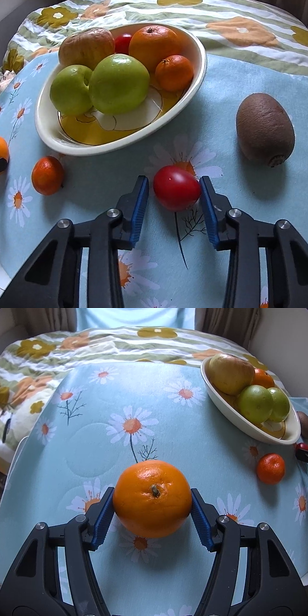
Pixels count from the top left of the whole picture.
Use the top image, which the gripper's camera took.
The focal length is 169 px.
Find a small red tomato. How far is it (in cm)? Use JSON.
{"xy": [175, 191], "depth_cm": 10.6}
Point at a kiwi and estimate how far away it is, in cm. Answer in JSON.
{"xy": [265, 129], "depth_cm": 10.8}
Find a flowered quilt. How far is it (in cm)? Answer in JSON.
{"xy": [226, 14], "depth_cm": 58.9}
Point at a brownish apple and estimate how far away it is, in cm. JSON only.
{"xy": [87, 45], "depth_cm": 13.9}
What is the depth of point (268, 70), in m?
0.178
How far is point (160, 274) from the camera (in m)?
0.098
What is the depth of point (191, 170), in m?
0.135
